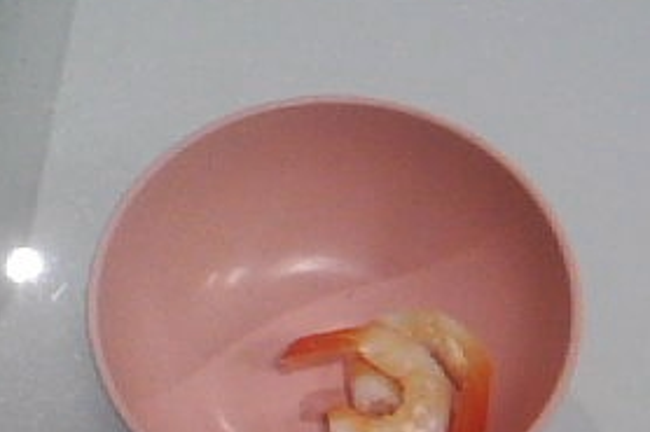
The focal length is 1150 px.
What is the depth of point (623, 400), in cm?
36.7
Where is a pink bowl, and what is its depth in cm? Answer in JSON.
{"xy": [300, 216], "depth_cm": 36.6}
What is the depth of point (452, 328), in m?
0.358
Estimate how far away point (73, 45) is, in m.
0.428
